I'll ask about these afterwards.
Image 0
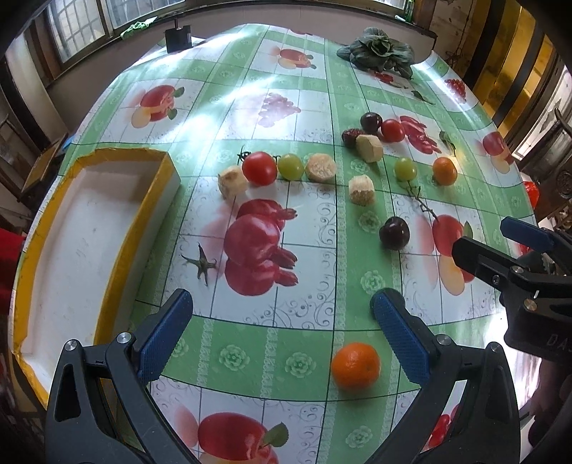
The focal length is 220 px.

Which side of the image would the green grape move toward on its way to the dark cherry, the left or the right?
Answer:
Right.
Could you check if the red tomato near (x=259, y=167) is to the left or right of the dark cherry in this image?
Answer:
Left.
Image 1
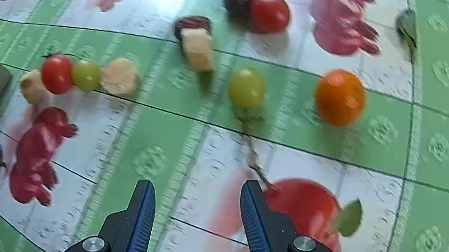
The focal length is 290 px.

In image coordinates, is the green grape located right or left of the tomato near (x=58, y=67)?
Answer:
Right.
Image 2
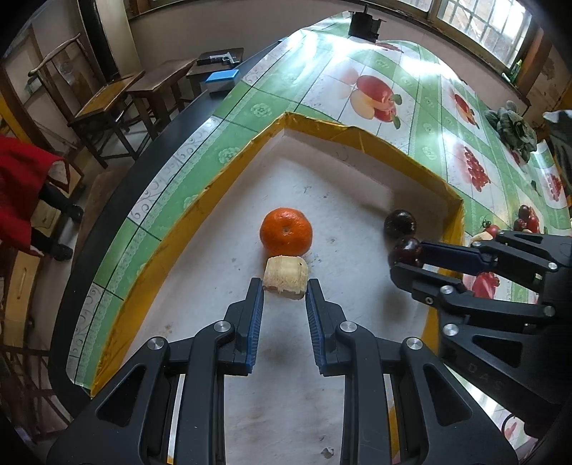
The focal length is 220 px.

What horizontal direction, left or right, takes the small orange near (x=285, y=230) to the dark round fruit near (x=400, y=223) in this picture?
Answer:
Right.
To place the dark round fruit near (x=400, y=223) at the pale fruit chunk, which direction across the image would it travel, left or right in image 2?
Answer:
Left.
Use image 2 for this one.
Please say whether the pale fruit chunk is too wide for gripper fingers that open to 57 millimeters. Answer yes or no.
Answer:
No.
